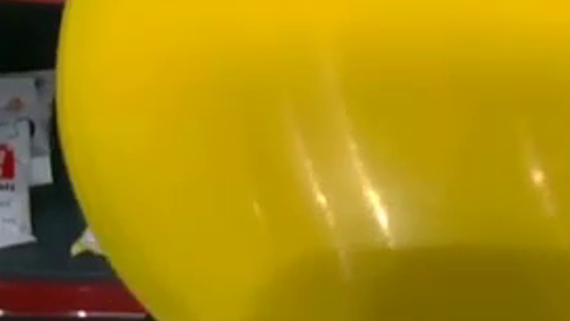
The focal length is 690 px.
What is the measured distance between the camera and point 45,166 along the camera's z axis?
31.52 inches

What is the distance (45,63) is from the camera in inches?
35.44

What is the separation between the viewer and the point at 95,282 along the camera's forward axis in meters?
0.748

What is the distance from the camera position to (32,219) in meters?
0.781
